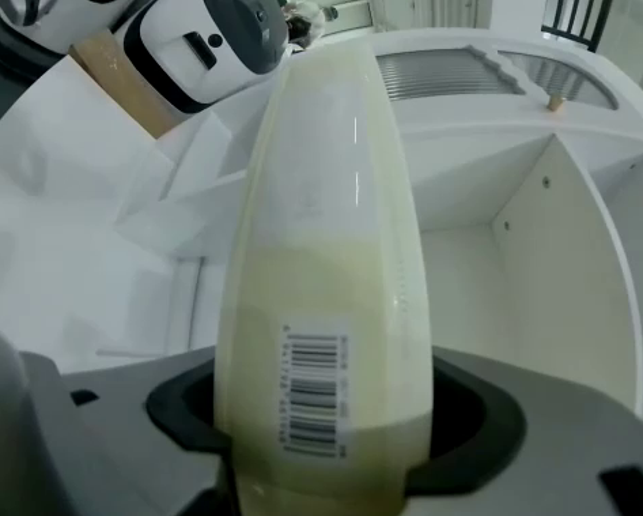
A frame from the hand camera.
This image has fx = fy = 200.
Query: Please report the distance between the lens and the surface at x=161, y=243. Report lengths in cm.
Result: About 44.6 cm
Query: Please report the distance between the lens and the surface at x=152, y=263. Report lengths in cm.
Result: About 48.0 cm
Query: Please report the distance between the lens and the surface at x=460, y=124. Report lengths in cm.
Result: About 15.8 cm
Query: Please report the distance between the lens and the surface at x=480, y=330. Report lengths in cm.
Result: About 27.9 cm
